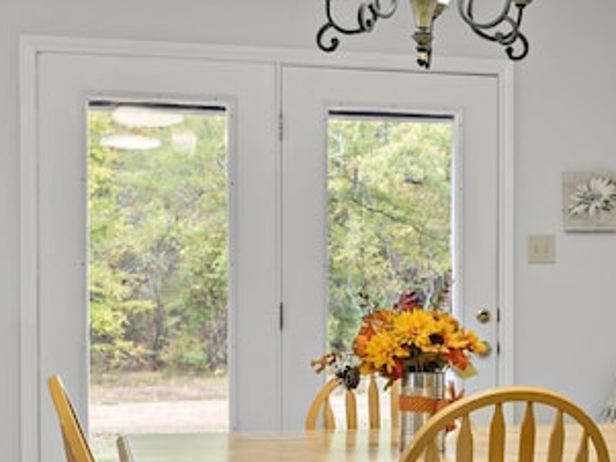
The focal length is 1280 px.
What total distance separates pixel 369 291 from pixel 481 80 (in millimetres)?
984

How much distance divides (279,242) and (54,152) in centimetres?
90

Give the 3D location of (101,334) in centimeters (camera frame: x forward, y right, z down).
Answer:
(491, -77, 39)

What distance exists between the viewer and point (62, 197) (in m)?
4.92

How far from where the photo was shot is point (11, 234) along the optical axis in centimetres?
491

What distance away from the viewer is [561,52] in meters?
5.30

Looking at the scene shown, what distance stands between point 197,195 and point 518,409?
1559 millimetres

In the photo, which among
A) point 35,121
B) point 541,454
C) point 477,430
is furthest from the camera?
point 35,121

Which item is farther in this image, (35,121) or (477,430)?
(35,121)

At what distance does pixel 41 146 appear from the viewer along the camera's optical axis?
16.1 ft

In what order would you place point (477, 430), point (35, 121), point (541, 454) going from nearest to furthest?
point (541, 454)
point (477, 430)
point (35, 121)

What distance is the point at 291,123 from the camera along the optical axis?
16.6 ft

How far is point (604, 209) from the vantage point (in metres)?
5.29

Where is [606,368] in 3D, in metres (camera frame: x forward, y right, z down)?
(5.29, 1.26, 0.58)

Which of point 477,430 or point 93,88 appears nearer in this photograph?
point 477,430

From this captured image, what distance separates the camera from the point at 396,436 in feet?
10.8

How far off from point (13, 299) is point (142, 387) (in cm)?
57

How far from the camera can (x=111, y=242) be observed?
16.2 feet

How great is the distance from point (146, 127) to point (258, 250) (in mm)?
628

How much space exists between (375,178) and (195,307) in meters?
0.87

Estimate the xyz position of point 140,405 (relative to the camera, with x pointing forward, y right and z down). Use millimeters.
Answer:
(4925, -632, 664)

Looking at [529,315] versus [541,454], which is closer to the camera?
[541,454]

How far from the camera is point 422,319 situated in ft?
9.55
